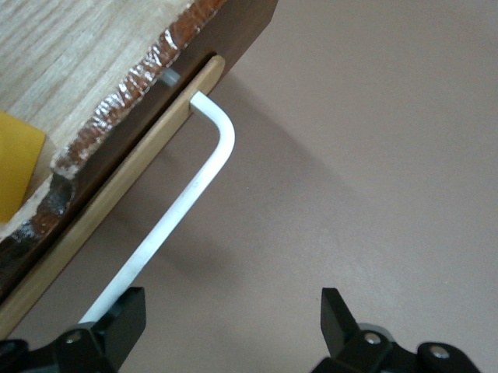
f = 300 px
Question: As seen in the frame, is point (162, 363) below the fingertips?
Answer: Yes.

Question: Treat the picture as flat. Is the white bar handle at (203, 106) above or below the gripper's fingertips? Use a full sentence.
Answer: In the picture, the white bar handle at (203, 106) is above the gripper's fingertips.

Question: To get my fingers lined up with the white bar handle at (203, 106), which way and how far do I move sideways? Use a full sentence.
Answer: In the left-right direction, the white bar handle at (203, 106) is displaced from the claw by 0.011 metres left.

